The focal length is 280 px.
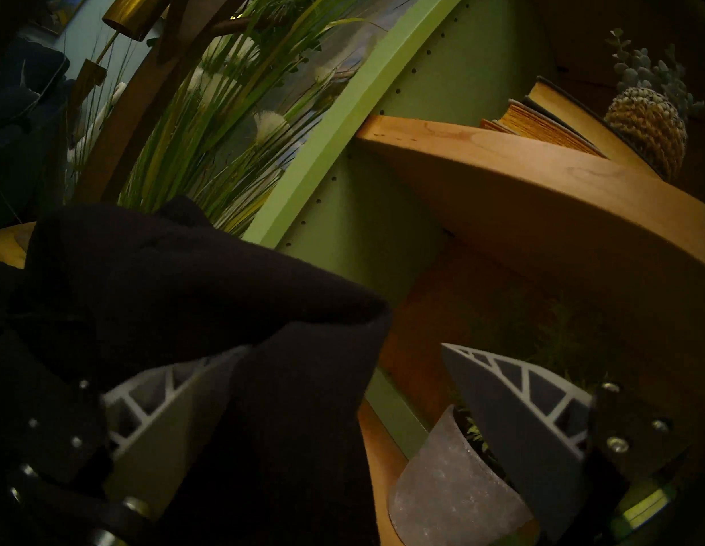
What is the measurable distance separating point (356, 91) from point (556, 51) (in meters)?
0.42

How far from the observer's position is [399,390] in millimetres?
427

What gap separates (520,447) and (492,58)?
46.7 cm

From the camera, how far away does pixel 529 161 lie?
146 millimetres

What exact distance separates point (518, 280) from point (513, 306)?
3.7cm

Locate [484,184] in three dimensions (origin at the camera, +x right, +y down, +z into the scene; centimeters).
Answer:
(9.2, -6.2, 18.7)

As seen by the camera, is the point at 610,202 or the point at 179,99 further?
the point at 179,99

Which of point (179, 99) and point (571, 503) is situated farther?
point (179, 99)

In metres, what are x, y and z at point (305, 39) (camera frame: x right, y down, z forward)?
(-0.085, -0.425, 0.447)

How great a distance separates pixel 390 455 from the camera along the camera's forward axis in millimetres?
371

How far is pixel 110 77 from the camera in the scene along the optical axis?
3.525 feet

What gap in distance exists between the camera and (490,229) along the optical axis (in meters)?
0.28

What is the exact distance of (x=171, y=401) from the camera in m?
0.06

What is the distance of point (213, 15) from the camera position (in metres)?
0.36

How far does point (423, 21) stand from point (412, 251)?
0.30 m

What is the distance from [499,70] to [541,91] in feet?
0.73

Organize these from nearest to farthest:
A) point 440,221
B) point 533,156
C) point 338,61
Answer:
point 533,156 → point 440,221 → point 338,61

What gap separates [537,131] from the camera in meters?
0.19

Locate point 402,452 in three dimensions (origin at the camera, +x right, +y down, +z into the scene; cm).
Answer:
(7.3, 26.1, 38.0)

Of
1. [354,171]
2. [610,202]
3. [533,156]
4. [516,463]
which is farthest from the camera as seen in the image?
[354,171]

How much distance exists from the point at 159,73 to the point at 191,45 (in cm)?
6.9

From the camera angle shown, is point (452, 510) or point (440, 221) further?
point (440, 221)

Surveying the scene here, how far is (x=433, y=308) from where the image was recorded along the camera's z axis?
0.44m
